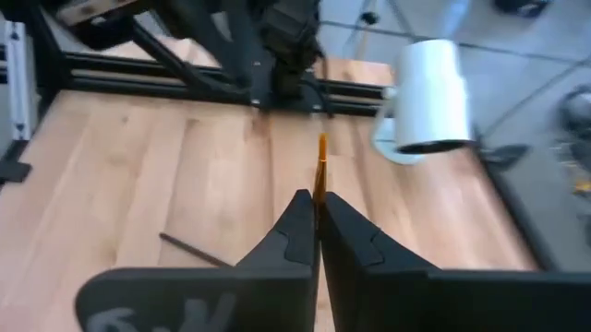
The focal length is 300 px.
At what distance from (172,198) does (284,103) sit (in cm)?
24.2

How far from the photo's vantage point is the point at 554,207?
173.9 cm

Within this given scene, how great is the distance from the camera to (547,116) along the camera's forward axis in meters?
2.309

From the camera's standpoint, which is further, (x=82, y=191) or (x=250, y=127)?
(x=250, y=127)

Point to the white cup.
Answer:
(429, 95)

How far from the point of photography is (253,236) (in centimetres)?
38.7

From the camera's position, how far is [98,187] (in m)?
0.384

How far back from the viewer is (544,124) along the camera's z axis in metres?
2.232

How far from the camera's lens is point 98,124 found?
442mm

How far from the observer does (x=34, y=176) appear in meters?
0.377

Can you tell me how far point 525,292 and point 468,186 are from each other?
554 mm

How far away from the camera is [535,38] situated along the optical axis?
316.8cm

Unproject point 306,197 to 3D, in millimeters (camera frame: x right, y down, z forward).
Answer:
(4, 10, 99)

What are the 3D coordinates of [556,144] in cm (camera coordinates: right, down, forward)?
(187.8, -16.5, 210.9)

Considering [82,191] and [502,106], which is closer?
[82,191]

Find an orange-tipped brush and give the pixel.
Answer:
[321,166]

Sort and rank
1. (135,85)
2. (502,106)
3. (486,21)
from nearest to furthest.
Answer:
(135,85)
(502,106)
(486,21)

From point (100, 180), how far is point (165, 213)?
10.0cm

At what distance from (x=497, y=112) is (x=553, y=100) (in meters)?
0.737
